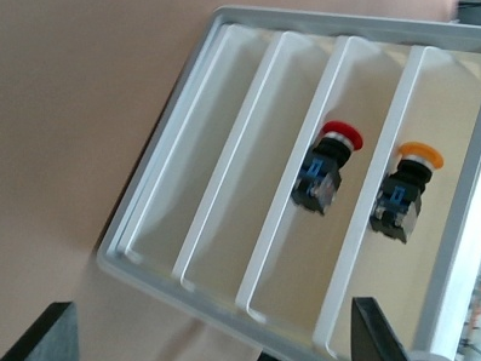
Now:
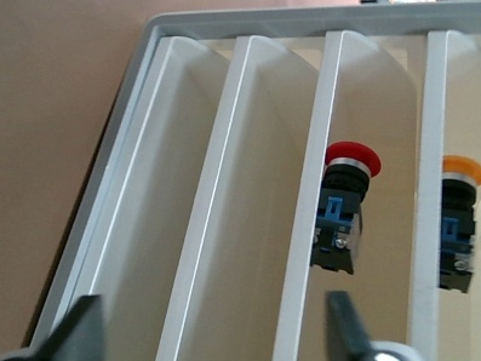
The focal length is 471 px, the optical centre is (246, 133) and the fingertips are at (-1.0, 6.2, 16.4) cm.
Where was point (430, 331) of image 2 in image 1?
[352, 257]
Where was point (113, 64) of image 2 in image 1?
[185, 39]
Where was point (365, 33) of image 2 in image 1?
[370, 39]
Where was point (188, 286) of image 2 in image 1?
[210, 204]
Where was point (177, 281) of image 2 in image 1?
[203, 201]
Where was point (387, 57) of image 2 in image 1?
[387, 58]
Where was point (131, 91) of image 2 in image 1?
[195, 62]
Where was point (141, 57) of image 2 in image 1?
[204, 39]
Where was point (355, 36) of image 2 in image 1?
[361, 41]
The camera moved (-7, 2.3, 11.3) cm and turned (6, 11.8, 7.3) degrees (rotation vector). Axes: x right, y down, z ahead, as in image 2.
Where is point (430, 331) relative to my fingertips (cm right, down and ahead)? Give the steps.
Same point in image 1: (352, 257)
Lens distortion: small
With the camera's turn undone = (352, 257) rotated by (-6, -11.8, -7.3) degrees = (273, 299)
Shift in x = 273 - 430 = -157 px
Pixels from centre = 273 - 246 = 27 px
Depth = (focal length * move right - pixels from centre * move ahead) / shift = (471 * (-7) - 27 * 11.3) / (-157) = (-3297 - 305.1) / (-157) = -3602.1 / (-157) = 22.9 cm
Right of the camera ~ 9.1 cm
Down from the camera ~ 9.7 cm
Offset = (right, down, depth) - fingertips = (9.1, 9.7, 22.9) - (-1.0, 6.2, 16.4) = (10.1, 3.5, 6.5) cm
Is that point where the fingertips would close? no
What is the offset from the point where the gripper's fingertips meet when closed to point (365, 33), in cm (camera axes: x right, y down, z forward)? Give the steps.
Same point in image 1: (370, 39)
Lens distortion: small
With the camera's turn undone = (370, 39) rotated by (-6, -11.8, -7.3) degrees = (260, 83)
Shift in x = 260 - 365 = -105 px
Pixels from centre = 260 - 246 = 14 px
Depth = (focal length * move right - pixels from centre * move ahead) / shift = (471 * (-7) - 14 * 11.3) / (-105) = (-3297 - 158.2) / (-105) = -3455.2 / (-105) = 32.9 cm
Right of the camera = (x - centre x) * depth / focal length = (365 - 246) * 32.9 / 471 = 8.3 cm
Down from the camera = (y - centre y) * depth / focal length = (33 - 133) * 32.9 / 471 = -7.0 cm
Offset = (right, down, depth) - fingertips = (8.3, -7.0, 32.9) - (-1.0, 6.2, 16.4) = (9.3, -13.2, 16.5) cm
Is that point where the fingertips would close? no
